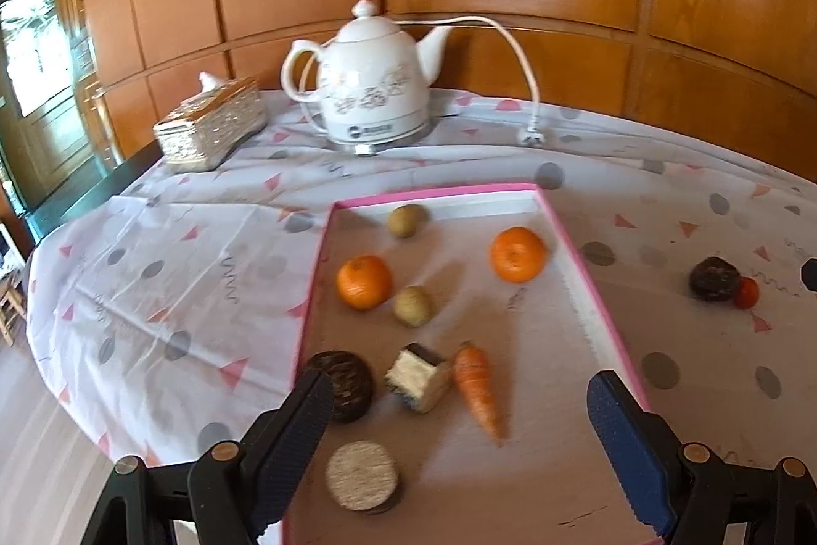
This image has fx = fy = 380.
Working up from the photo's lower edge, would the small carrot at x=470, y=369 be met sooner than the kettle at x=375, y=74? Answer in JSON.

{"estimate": "yes"}

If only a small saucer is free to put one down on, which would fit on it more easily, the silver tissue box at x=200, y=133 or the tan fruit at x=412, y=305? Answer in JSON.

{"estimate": "the tan fruit"}

